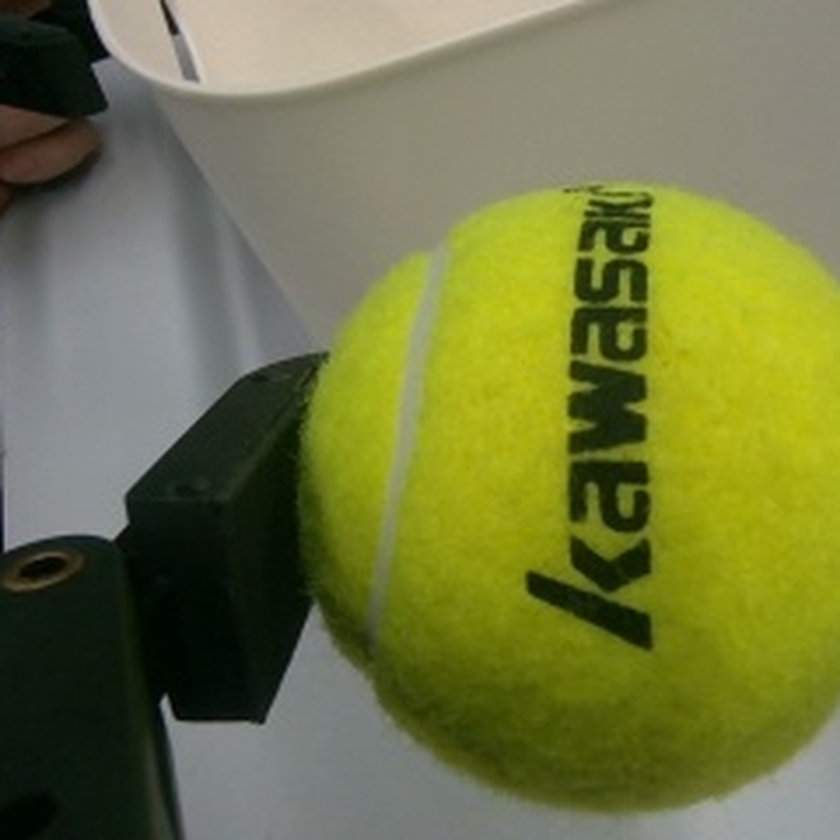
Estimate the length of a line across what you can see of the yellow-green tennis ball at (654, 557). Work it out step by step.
Real size ~ 5.9 cm
Edges: (440, 246), (789, 754)
Size in pixels = sqrt((789 - 440)**2 + (754 - 246)**2) = 616 px
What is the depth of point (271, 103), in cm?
11.6
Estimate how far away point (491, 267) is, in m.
0.075
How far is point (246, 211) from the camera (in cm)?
14.5
